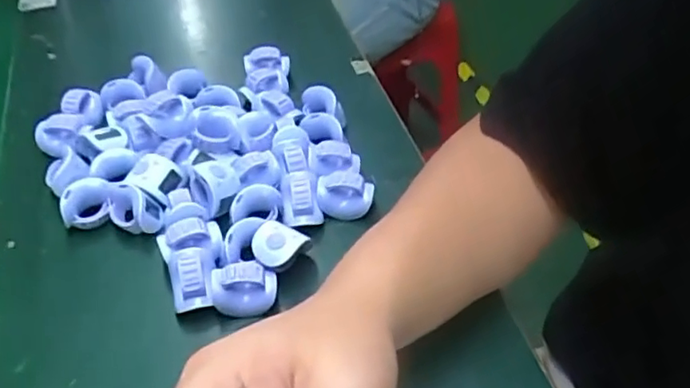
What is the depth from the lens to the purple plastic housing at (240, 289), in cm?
38.7
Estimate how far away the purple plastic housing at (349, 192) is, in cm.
44.8
